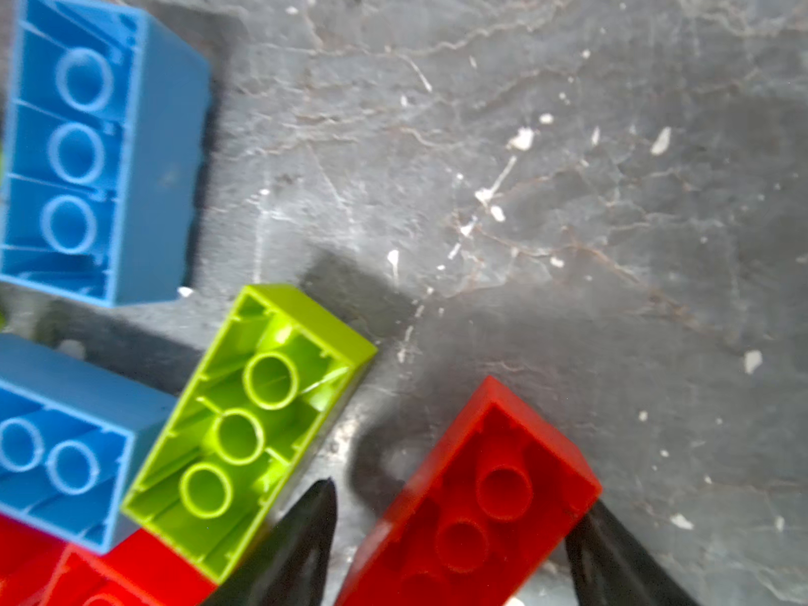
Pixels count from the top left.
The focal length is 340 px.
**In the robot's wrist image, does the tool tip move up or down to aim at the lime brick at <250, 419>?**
Up.

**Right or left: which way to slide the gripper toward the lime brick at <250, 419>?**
Left.

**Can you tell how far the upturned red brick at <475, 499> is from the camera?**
Around 3.2 inches.

